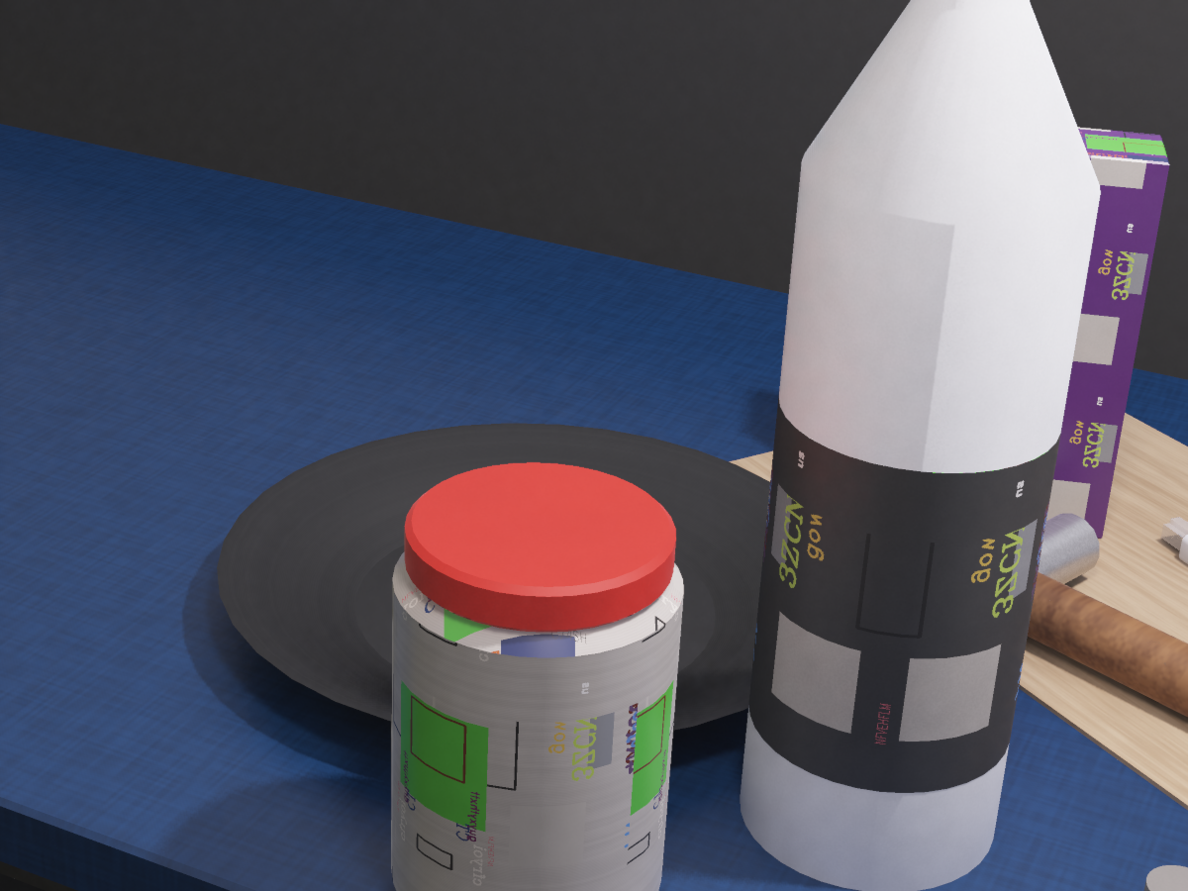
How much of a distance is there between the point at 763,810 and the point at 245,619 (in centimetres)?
21.0

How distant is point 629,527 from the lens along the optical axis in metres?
0.61

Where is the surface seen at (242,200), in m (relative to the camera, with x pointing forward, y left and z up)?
(1.232, 0.212, 0.147)

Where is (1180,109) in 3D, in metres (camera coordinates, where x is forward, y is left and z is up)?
(1.126, -0.322, 0.185)

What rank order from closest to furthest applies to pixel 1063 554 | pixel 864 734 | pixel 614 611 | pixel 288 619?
pixel 614 611, pixel 864 734, pixel 288 619, pixel 1063 554

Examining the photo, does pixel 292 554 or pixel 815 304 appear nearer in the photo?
pixel 815 304

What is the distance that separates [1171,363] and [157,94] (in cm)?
70.9

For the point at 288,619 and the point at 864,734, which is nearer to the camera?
the point at 864,734

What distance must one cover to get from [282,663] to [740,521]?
0.22 m

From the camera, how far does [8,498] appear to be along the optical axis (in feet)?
2.90

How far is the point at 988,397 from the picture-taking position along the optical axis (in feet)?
1.95

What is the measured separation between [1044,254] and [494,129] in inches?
30.65

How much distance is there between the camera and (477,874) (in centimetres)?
61.6

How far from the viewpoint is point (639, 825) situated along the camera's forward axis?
0.62m

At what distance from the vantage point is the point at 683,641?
799 mm

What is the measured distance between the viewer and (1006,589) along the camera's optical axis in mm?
632

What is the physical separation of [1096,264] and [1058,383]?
0.811 feet

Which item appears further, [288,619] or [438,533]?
[288,619]

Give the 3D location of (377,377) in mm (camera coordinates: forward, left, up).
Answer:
(1014, 107, 34)

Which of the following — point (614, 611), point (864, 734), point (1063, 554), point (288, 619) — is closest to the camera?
point (614, 611)

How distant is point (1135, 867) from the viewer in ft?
2.27

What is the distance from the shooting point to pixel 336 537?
84.7cm

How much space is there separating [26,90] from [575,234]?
1.448 feet
